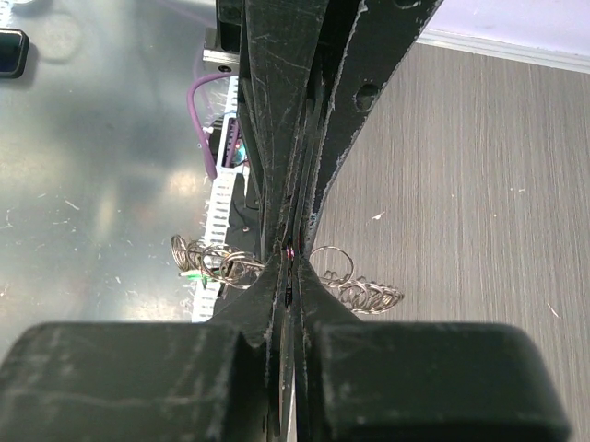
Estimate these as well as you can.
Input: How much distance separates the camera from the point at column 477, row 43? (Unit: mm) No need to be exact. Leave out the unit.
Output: 633
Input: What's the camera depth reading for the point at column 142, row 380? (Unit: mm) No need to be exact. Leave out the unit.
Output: 31
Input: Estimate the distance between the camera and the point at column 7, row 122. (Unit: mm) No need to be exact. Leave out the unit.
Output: 498
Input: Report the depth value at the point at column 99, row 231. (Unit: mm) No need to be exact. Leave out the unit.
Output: 476
